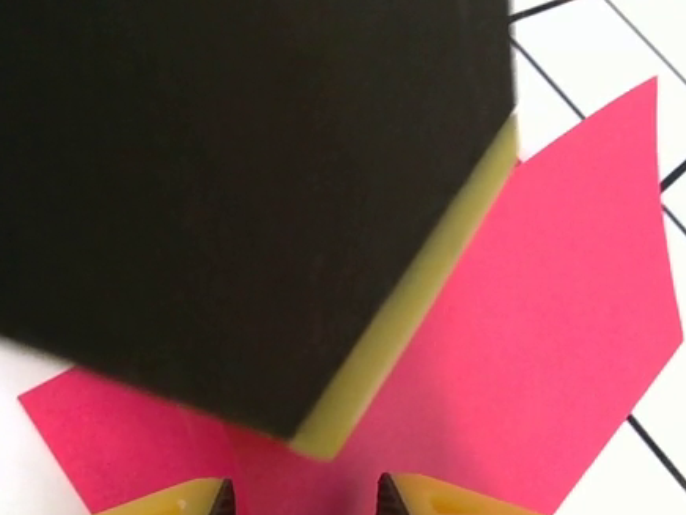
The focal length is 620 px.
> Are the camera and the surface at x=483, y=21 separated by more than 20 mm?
yes
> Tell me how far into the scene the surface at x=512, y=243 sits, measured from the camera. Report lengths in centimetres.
19.4
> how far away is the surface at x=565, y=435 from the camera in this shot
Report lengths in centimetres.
18.1
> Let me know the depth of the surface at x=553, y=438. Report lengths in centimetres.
17.8
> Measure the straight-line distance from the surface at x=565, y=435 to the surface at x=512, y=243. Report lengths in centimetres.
5.8
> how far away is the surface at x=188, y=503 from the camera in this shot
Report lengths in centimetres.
7.8
